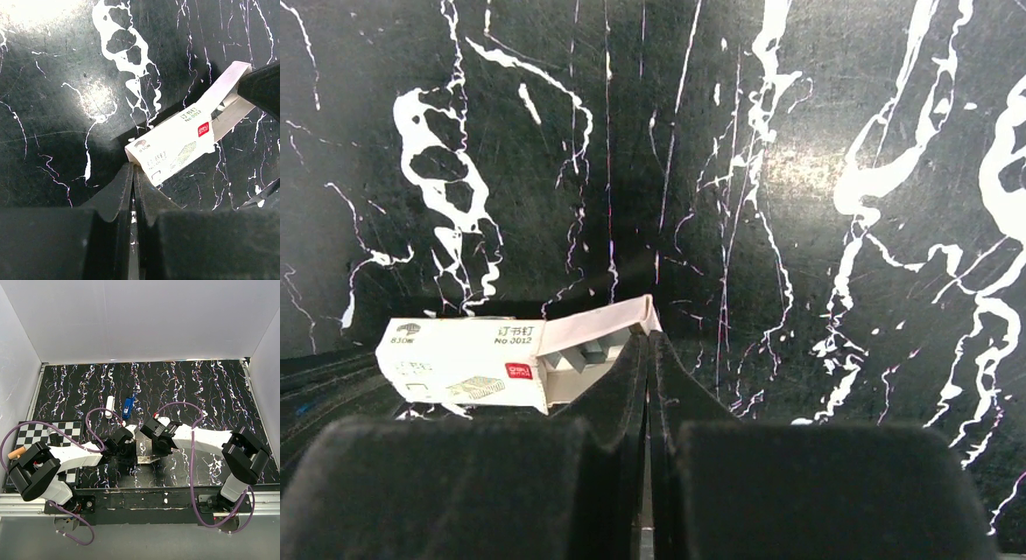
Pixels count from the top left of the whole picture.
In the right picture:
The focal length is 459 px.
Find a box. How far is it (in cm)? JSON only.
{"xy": [467, 362], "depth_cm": 14.9}
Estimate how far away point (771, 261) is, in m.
0.148
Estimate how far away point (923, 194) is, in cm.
13.3
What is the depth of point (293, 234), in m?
0.154
